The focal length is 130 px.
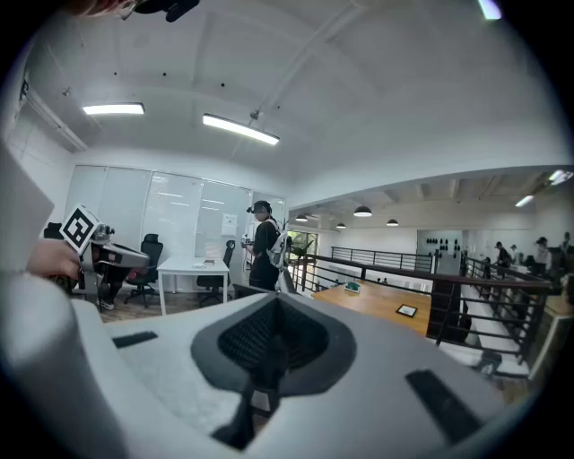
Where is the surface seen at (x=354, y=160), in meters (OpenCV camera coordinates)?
(1.302, -1.227, 2.101)

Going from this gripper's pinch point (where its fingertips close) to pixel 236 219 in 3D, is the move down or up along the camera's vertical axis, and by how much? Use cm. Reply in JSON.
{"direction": "up", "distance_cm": 25.7}

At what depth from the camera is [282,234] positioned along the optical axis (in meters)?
1.416

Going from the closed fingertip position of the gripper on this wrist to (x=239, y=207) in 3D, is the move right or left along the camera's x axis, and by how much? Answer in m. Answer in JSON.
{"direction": "left", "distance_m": 0.940}

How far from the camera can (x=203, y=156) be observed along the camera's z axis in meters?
2.440

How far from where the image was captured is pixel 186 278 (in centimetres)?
233.2

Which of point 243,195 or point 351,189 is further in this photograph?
point 243,195

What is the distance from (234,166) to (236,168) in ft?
0.187

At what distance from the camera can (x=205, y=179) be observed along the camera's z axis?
251.1 cm

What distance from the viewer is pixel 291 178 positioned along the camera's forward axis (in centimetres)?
353.9

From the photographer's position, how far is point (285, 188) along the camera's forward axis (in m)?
3.477

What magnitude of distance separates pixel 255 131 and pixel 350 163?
5.640ft

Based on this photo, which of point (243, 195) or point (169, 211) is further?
point (243, 195)

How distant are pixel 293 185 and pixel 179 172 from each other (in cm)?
275.1

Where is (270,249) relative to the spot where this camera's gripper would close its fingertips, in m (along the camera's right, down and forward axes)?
(-0.111, 0.164, 1.265)

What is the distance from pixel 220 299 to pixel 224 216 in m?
1.666

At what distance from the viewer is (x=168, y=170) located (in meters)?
2.103

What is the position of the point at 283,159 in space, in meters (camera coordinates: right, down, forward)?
(0.052, -1.877, 3.420)

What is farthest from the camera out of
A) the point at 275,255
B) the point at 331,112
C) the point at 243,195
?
the point at 243,195

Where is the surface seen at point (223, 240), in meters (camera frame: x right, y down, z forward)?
(-1.235, 0.260, 2.741)

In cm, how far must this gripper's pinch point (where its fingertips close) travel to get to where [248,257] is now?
306.4

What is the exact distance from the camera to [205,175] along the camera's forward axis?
2498 millimetres

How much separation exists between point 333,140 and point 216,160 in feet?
8.333

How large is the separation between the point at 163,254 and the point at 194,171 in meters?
1.765

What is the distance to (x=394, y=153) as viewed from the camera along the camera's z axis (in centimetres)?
150.9

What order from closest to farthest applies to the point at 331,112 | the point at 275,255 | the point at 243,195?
the point at 275,255, the point at 331,112, the point at 243,195
